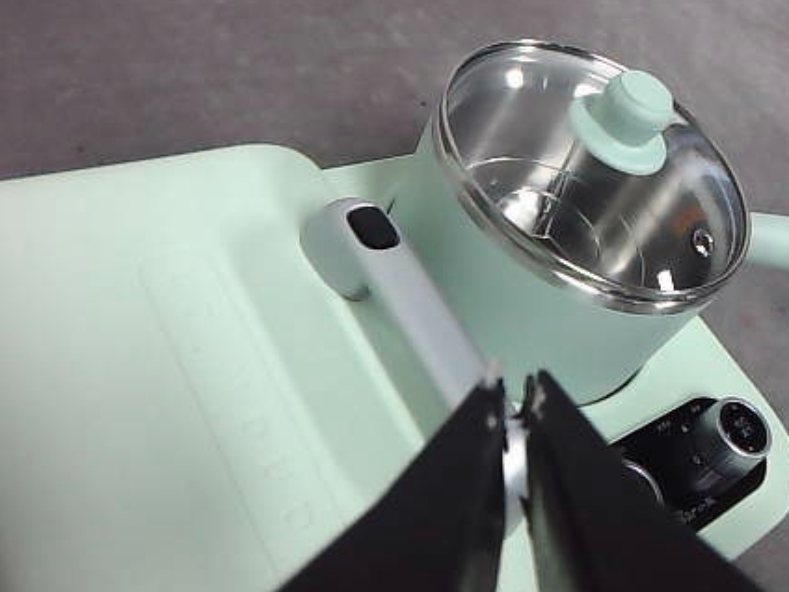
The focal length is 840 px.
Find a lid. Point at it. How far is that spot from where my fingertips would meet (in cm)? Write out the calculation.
Where the fingertips would meet: at (523, 401), depth ≈ 12.3 cm
Lid: at (574, 159), depth ≈ 38.2 cm
Ahead = object depth - fingertip depth = 38.2 - 12.3 = 25.9 cm
Right of the fingertips ≈ 2.5 cm
Down from the fingertips ≈ -4.7 cm
Total distance = sqrt(ahead^2 + right^2 + down^2) = sqrt(25.9^2 + 2.5^2 + (-4.7)^2) = 26.4 cm
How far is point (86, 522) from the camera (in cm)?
25.5
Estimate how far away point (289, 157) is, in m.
0.386
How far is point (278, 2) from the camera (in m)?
0.603
